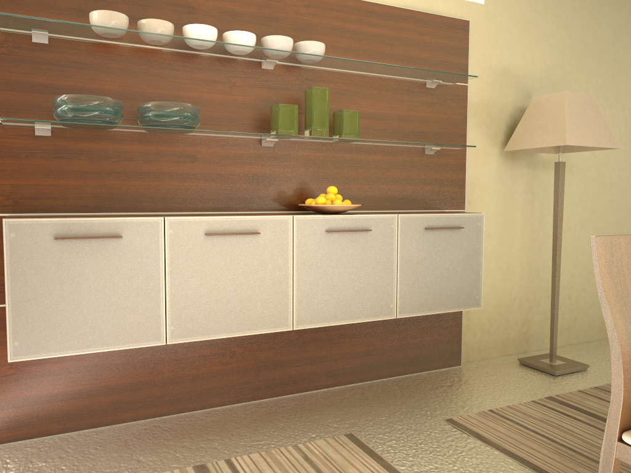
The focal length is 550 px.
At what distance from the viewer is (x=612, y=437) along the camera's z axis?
1561 millimetres

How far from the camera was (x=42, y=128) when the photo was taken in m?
2.40

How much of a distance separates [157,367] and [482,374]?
2013mm

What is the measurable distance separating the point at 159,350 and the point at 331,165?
53.6 inches

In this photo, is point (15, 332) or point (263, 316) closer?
point (15, 332)

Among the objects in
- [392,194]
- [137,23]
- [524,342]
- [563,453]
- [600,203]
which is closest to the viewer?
[563,453]

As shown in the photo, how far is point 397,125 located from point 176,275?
1649mm

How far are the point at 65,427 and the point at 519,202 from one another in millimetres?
3117

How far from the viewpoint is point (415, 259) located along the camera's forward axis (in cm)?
300

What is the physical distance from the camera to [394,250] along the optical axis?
294cm

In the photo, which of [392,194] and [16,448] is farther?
[392,194]

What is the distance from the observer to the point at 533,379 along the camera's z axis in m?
3.39

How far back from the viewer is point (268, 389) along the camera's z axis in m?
3.04

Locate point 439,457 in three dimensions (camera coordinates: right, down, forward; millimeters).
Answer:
(538, 961, 2370)

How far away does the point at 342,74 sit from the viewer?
311 centimetres

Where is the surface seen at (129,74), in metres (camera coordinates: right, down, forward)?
(-0.89, -0.77, 2.61)

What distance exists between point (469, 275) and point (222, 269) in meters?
1.48

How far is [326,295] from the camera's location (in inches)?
109

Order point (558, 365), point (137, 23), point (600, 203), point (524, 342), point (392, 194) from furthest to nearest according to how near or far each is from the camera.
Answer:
point (600, 203)
point (524, 342)
point (558, 365)
point (392, 194)
point (137, 23)

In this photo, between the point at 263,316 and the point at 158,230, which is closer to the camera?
the point at 158,230

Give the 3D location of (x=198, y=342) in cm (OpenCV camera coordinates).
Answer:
(-61, 55, 285)

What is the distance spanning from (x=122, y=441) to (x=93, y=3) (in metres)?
2.02

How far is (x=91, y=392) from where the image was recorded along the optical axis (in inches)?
103
